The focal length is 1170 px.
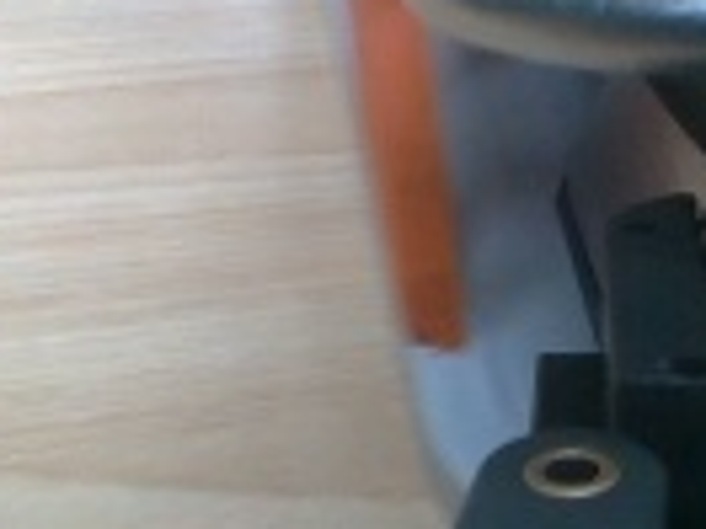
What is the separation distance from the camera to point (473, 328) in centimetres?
14.3

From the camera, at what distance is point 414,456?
144 mm

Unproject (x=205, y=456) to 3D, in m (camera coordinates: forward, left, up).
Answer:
(0.147, 0.017, -0.023)

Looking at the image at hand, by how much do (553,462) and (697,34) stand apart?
0.105ft

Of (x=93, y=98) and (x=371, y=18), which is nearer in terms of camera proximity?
(x=371, y=18)

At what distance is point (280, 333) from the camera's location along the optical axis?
0.158 metres

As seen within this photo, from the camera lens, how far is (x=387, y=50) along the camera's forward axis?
0.430 feet

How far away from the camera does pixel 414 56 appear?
13.1 centimetres

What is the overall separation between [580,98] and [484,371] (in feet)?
0.173

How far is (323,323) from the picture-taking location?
0.520 feet

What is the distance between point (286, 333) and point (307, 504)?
1.00 inches

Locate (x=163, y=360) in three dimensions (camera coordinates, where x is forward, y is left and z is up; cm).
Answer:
(15.6, 2.3, -1.2)

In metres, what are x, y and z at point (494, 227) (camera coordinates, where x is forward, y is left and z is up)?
(0.154, -0.019, 0.005)

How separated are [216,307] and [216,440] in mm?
21

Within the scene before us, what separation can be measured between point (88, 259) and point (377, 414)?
0.046 meters

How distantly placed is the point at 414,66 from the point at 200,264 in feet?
0.161

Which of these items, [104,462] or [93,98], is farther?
[93,98]

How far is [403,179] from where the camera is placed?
135 millimetres

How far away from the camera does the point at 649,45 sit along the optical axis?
3.24 inches

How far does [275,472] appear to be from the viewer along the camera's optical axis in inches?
5.69
